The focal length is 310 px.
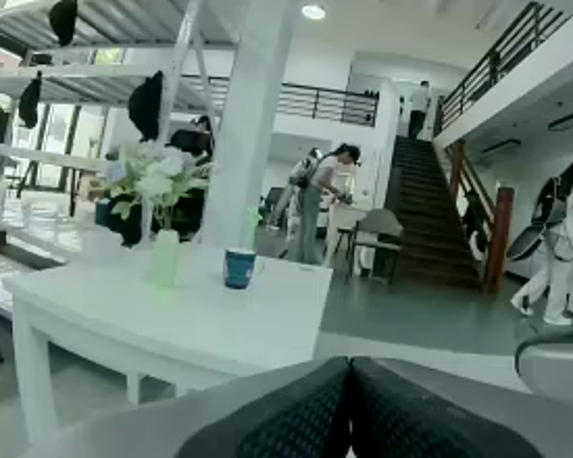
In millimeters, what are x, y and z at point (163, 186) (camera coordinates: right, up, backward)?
(-280, 93, -705)

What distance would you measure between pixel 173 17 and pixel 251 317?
189.5cm

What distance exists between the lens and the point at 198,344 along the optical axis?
56.9 cm

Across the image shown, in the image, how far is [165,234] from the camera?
2.594 ft

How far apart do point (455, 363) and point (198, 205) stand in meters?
2.53

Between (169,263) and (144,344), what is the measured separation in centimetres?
26.0

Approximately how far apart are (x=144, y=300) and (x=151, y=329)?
0.467 ft

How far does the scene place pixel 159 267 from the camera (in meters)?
0.80

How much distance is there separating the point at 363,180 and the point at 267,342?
4120mm

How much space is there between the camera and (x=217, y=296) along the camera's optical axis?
0.82 m

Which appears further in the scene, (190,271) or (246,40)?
(246,40)

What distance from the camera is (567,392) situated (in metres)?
0.11

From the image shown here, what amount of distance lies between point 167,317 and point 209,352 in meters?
0.15

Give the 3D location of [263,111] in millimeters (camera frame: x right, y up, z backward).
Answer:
(-152, 709, -1839)

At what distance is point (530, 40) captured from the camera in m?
3.18

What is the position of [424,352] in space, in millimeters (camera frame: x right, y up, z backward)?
(931, -890, -1992)

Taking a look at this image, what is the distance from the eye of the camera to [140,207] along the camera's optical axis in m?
1.39

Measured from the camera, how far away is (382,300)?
3028 mm

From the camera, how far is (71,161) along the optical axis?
1483mm
